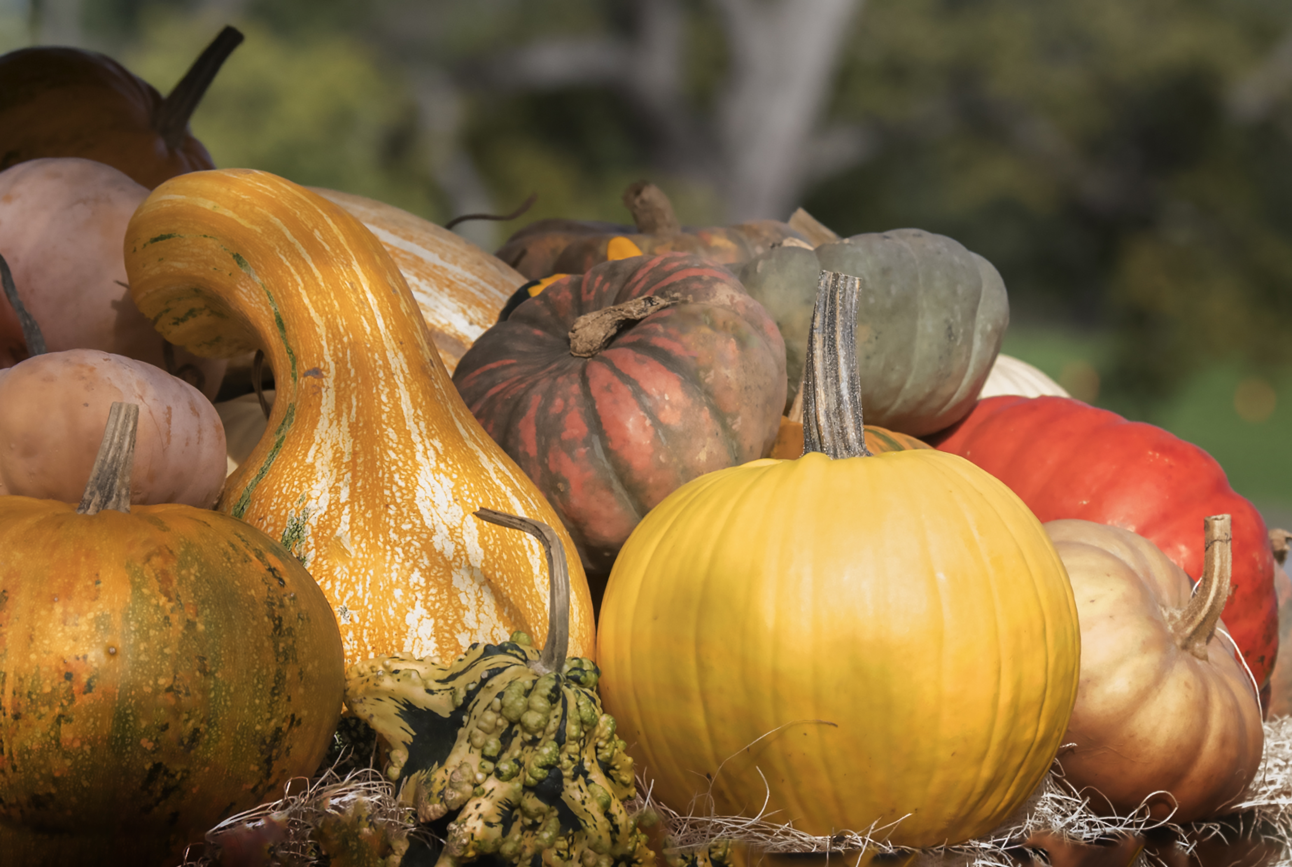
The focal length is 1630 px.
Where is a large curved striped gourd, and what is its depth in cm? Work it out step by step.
Pixel: (346, 417)
Edge pixels: (187, 177), (498, 639)
Size in the image = √((498 - 187)² + (639 - 177)²) = 557 px
True size ≈ 28.8 cm
Depth = focal length · true size / size in the image = 1630 · 28.8 / 557 = 84.3 cm
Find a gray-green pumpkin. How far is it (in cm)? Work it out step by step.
Pixel: (896, 319)
Edge pixels: (759, 257), (994, 360)
Size in the image = √((994 - 759)² + (360 - 257)²) = 257 px
True size ≈ 16.7 cm
Depth = focal length · true size / size in the image = 1630 · 16.7 / 257 = 105.9 cm
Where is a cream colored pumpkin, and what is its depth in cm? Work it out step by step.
Pixel: (1156, 679)
Edge pixels: (1118, 529), (1190, 821)
Size in the image = √((1190 - 1118)² + (821 - 529)²) = 301 px
True size ≈ 15.6 cm
Depth = focal length · true size / size in the image = 1630 · 15.6 / 301 = 84.5 cm
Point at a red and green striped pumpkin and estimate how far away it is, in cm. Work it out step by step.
Pixel: (629, 390)
Edge pixels: (498, 442), (779, 333)
Size in the image = √((779 - 498)² + (442 - 333)²) = 301 px
True size ≈ 16.8 cm
Depth = focal length · true size / size in the image = 1630 · 16.8 / 301 = 91.0 cm
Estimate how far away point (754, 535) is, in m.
0.747
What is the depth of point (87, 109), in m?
1.124
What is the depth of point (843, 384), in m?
0.818
